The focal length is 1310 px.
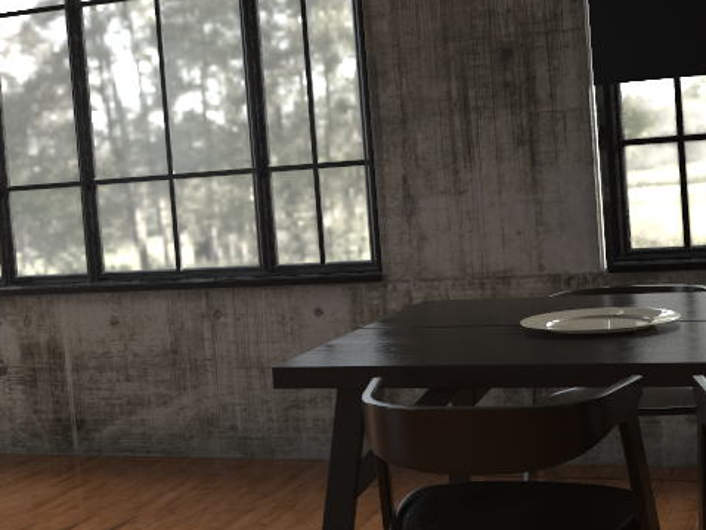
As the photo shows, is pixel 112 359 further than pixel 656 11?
Yes

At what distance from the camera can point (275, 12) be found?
7.09 meters

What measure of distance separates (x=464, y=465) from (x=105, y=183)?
184 inches

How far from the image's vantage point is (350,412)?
4.12 metres

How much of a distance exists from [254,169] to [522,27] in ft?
5.48

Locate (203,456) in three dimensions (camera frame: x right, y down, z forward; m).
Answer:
(-0.85, 1.09, 7.41)

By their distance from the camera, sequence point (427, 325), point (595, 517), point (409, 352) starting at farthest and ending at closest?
point (427, 325) → point (409, 352) → point (595, 517)

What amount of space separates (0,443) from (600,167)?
12.9ft

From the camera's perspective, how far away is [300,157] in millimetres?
7130

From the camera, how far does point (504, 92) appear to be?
6.60m

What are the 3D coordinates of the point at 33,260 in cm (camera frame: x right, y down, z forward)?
(-192, -3, 779)

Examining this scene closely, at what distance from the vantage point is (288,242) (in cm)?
721

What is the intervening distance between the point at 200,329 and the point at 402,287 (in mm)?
1226

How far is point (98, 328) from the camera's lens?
7.57 m

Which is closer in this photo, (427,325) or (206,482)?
(427,325)

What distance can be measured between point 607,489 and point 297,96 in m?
3.72

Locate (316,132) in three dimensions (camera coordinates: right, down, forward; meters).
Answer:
(-0.20, -0.72, 7.08)

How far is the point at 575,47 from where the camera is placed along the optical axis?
6459mm

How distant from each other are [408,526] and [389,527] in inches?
5.4

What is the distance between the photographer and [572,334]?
170 inches

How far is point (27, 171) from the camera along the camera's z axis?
25.4ft

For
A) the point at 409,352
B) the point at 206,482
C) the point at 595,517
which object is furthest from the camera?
the point at 206,482

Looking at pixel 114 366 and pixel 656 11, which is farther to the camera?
pixel 114 366
